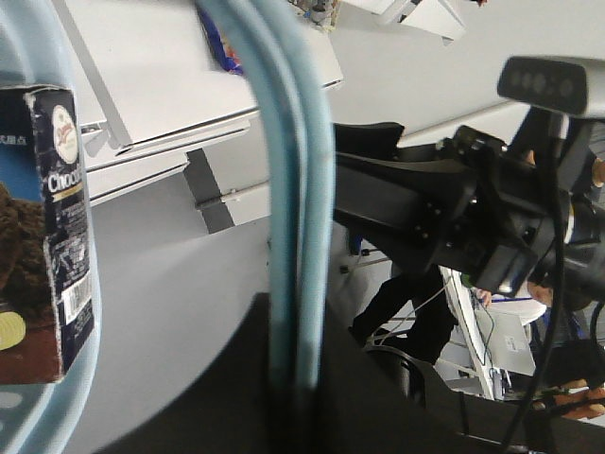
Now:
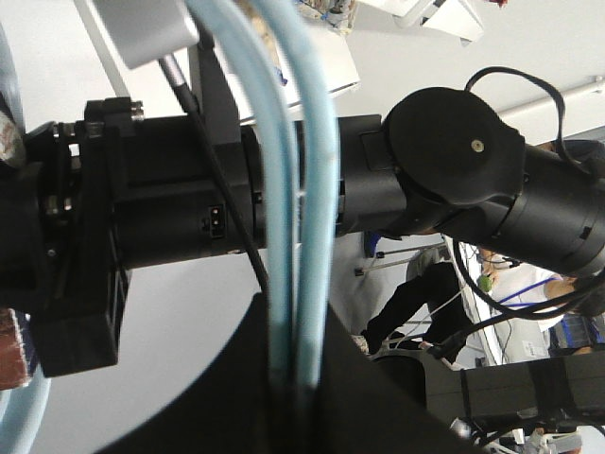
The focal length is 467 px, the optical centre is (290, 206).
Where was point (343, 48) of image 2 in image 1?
[327, 46]
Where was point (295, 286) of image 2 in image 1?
moved
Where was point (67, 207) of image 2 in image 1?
moved
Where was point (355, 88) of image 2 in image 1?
[339, 86]
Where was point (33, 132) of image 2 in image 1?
moved
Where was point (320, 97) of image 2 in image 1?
moved
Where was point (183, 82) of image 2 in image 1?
moved
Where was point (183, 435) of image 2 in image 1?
on the gripper
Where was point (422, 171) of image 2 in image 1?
moved
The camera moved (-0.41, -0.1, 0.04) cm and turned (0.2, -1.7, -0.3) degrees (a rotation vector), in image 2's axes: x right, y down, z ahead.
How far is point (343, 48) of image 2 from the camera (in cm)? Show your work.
Same point in image 1: (327, 46)
Lens distortion: small
With the camera's turn undone = (327, 46) rotated by (-0.2, 1.7, 0.3) degrees = (342, 48)
Parallax in x = 342 - 343 = -1 px, too small to triangulate
Depth ≈ 117.1 cm
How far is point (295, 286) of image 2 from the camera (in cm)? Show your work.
Same point in image 1: it moved, so can't triangulate
Depth ≈ 8.7 cm
